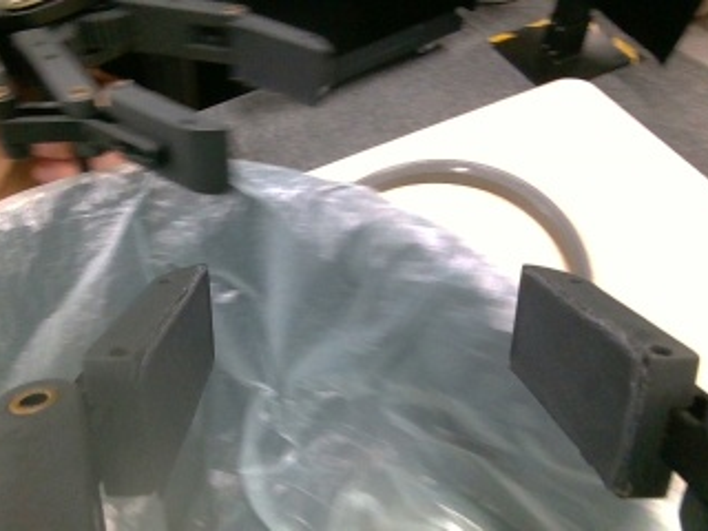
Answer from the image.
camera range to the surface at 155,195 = 6 inches.
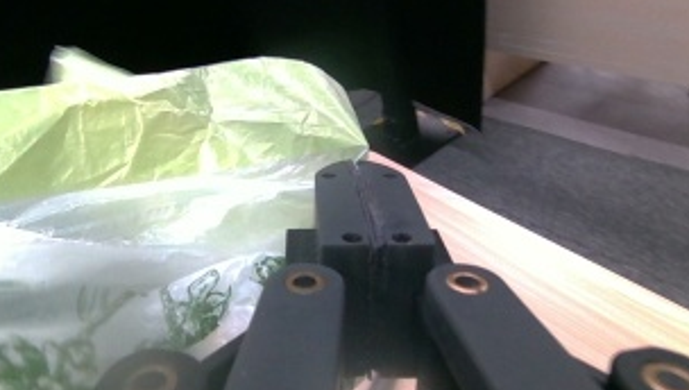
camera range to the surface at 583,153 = 63 inches.
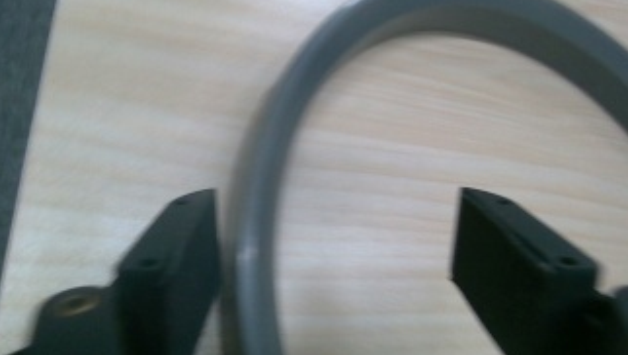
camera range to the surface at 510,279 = 3 inches.
